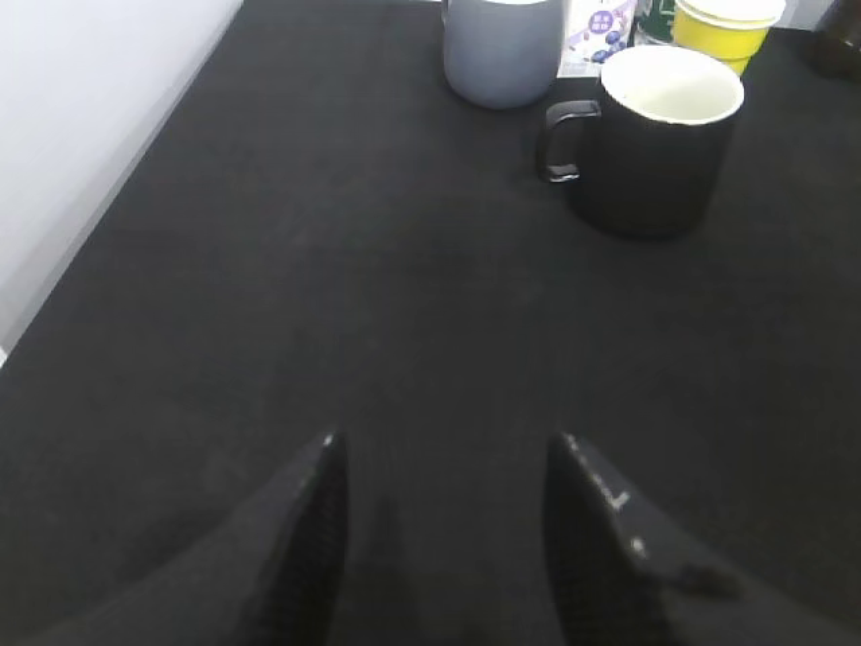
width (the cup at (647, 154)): 10.4 centimeters
